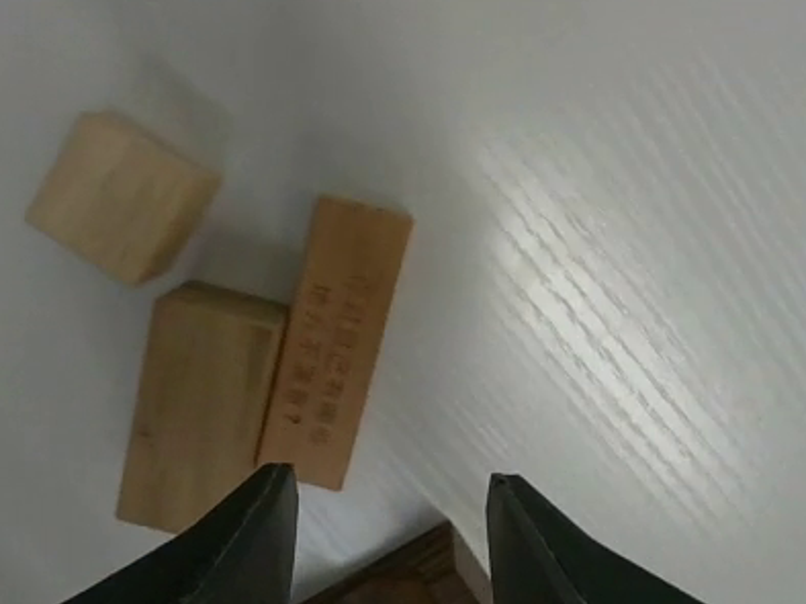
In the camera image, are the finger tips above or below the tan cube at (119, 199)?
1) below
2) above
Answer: 1)
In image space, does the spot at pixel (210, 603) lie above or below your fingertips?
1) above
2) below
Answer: 2)
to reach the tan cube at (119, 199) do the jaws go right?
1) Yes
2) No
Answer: 2)
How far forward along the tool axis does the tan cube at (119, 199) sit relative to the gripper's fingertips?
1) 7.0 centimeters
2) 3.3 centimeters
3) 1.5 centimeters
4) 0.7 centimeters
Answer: 1)
